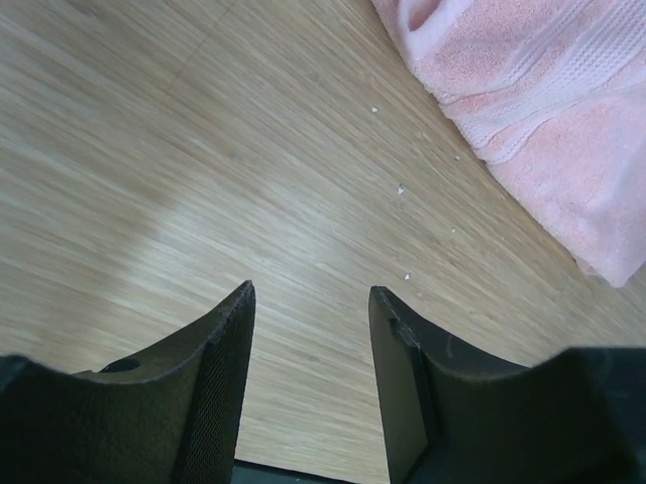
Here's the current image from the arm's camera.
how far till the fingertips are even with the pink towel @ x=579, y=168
175 mm from the fingertips.
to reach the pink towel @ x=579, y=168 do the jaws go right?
Yep
